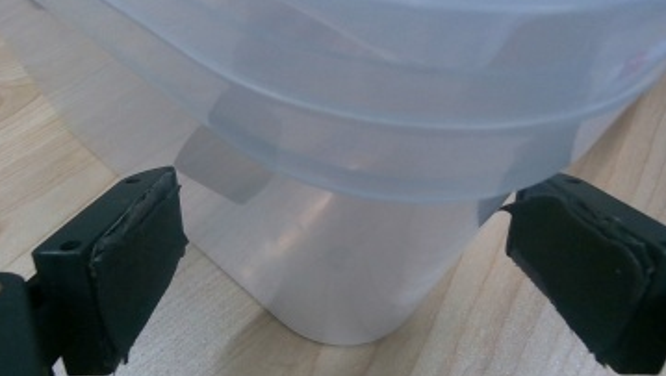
Which is further into the scene, point (548, 330) or point (145, 193)? Point (548, 330) is deeper.
Depth to point (381, 321), please. About 105 mm.
Verify: point (557, 221) has smaller depth from the camera than point (301, 343). Yep
Estimate how far point (145, 193) lies from point (557, 221) in the physical scene. It comes to 84 mm.
